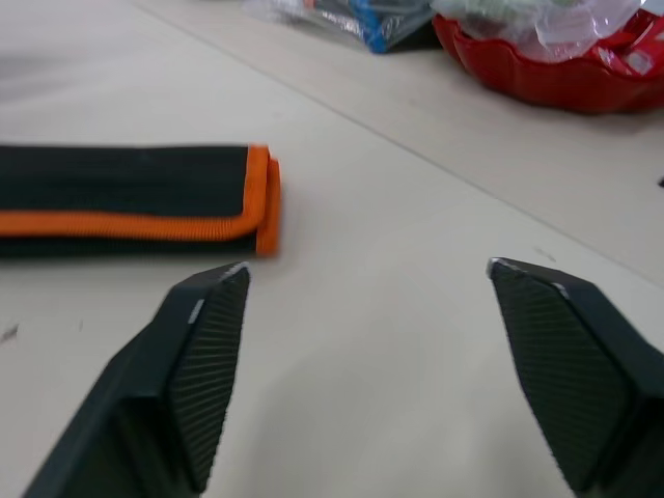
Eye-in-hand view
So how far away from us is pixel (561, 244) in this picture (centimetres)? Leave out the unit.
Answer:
18.6
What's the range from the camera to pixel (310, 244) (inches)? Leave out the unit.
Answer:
7.0
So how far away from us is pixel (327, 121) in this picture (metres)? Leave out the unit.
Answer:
0.269
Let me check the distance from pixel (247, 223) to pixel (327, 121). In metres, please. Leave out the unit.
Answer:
0.126
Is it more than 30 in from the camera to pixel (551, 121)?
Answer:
nope
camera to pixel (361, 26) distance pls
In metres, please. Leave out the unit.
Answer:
0.402
